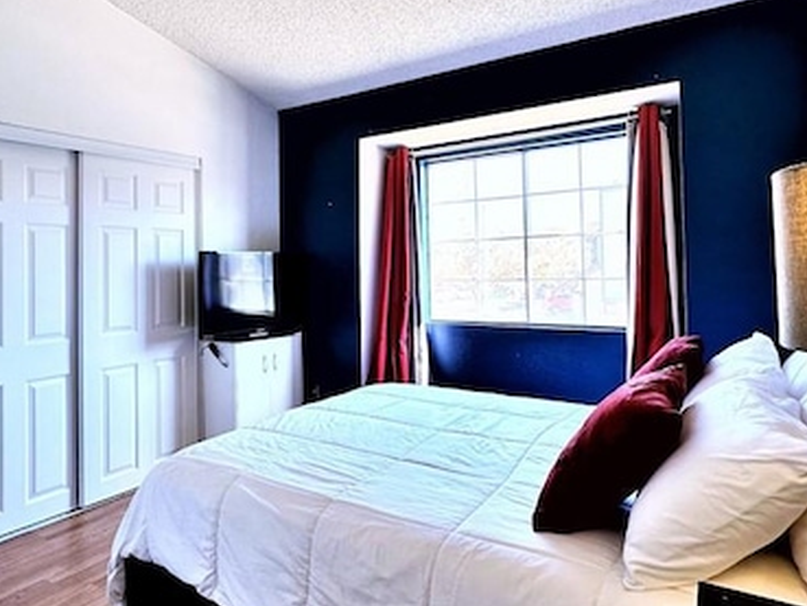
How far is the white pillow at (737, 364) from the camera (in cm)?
186.3
